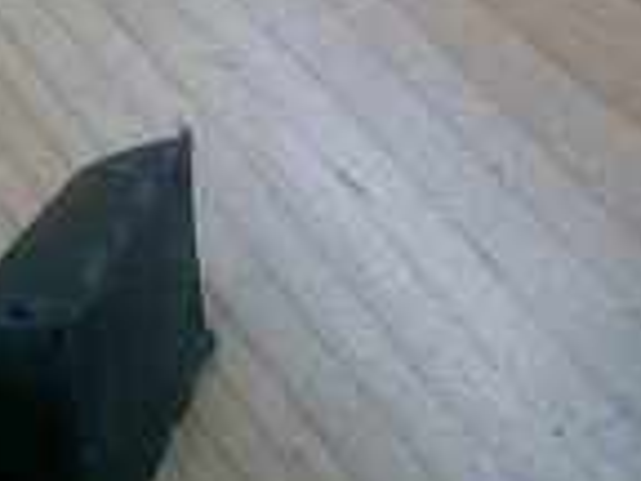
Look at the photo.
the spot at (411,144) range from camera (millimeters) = 118
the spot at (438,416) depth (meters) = 0.104
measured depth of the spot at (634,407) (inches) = 4.0
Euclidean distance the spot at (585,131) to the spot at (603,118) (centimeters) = 0.3
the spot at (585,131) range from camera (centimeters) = 11.7
